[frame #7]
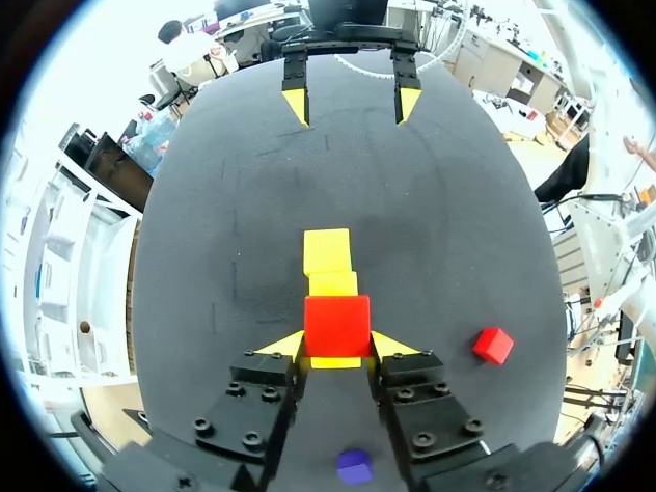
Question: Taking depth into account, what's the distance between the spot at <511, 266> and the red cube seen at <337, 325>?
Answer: Around 25.4 centimeters.

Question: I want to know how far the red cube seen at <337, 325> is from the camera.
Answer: Around 10.4 centimeters.

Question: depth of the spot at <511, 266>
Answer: Around 20.8 centimeters.

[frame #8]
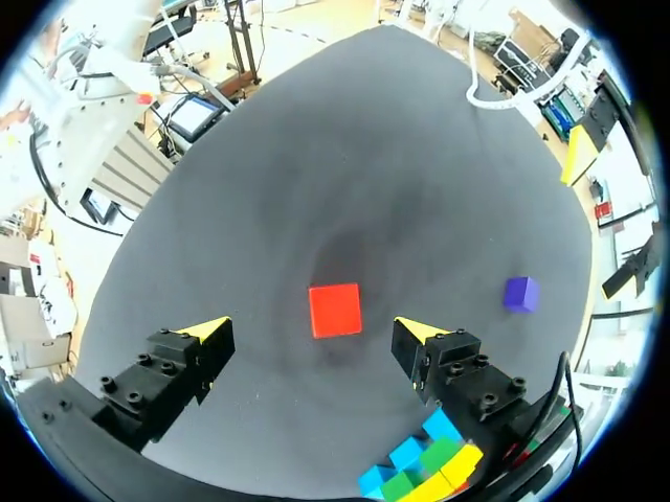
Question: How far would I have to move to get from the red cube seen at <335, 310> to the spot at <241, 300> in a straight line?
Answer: Around 7.2 centimeters.

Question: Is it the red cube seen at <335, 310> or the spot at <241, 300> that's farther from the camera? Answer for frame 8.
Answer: The spot at <241, 300>.

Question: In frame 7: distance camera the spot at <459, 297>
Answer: Around 20.6 centimeters.

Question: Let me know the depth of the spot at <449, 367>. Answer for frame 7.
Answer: Around 18.1 centimeters.

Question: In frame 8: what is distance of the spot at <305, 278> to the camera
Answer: Around 15.8 centimeters.

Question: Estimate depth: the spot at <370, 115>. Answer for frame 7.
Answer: Around 30.5 centimeters.

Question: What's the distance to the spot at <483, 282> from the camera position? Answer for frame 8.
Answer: Around 16.5 centimeters.

